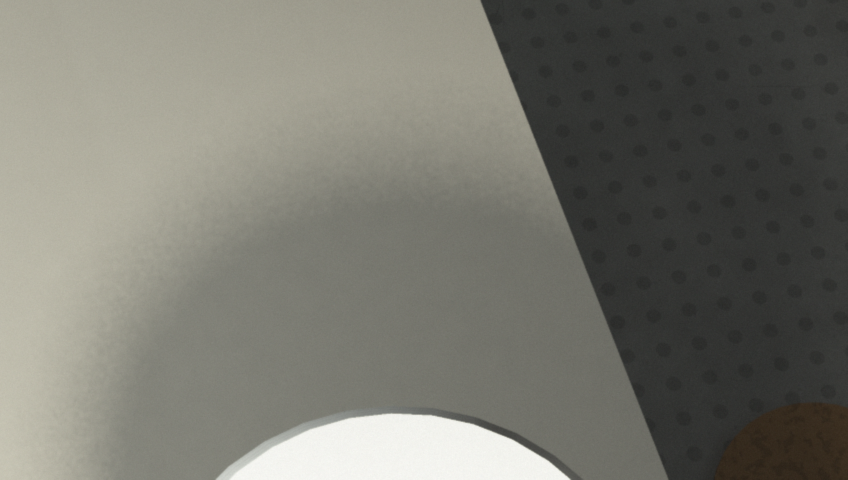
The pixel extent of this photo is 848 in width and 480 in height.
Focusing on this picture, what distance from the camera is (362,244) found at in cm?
39.1

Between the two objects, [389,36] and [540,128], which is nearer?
[389,36]

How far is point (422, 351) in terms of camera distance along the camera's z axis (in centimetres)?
38.1

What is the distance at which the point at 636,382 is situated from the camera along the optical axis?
33.10 inches

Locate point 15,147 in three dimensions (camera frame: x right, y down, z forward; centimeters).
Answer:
(-8.4, -1.9, 39.6)

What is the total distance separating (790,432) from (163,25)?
1.598 feet

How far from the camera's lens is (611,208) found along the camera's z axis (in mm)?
880

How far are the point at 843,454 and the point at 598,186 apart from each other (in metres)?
0.164

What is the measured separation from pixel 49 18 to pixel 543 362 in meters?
0.130

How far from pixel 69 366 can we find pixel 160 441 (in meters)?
0.024

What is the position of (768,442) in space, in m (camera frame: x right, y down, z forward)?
(0.148, 0.087, 0.827)

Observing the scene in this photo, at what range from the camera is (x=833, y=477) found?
0.822 m

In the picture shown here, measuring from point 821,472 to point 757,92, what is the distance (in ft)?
0.632

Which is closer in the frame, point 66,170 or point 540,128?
point 66,170

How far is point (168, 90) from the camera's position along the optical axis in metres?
0.405

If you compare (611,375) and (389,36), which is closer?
(611,375)

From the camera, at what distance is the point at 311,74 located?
409mm

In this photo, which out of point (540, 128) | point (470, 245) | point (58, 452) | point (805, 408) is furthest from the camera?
point (540, 128)

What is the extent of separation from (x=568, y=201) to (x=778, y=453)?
14.9 centimetres

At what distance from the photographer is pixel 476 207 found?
1.302ft

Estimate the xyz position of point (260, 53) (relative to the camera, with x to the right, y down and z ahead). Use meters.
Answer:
(-0.035, -0.040, 0.410)

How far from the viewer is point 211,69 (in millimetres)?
408

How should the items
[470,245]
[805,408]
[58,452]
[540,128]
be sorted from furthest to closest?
[540,128]
[805,408]
[470,245]
[58,452]
